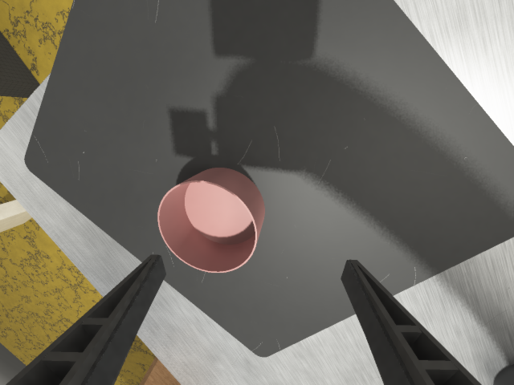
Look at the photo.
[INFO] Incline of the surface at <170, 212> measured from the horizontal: 90°
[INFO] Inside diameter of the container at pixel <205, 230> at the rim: 81 millimetres
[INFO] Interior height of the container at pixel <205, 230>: 40 millimetres
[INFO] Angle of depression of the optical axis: 67°
